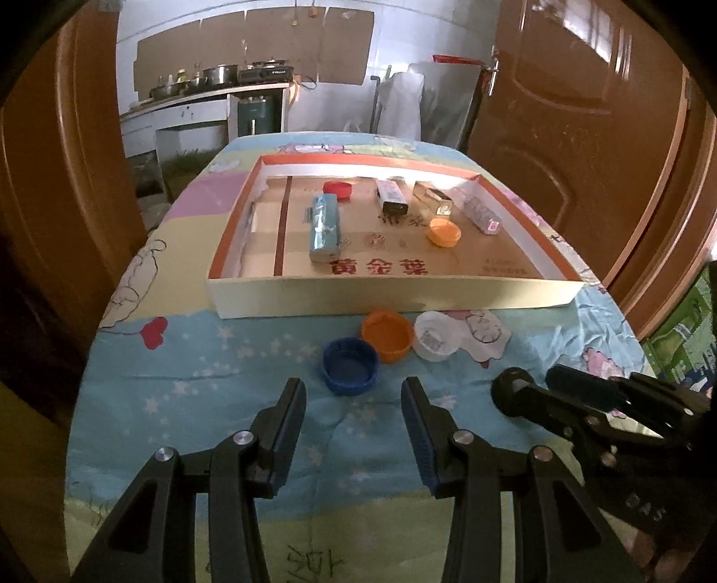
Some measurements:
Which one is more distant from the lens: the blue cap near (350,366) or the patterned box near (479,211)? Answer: patterned box
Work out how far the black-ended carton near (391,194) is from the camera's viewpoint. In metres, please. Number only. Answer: 0.257
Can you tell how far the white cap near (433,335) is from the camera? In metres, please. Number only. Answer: 0.158
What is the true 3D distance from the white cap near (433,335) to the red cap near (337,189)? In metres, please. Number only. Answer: 0.181
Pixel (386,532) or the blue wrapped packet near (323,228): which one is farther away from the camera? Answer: blue wrapped packet near (323,228)
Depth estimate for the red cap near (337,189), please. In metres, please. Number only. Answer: 0.256
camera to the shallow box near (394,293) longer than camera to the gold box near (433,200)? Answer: no
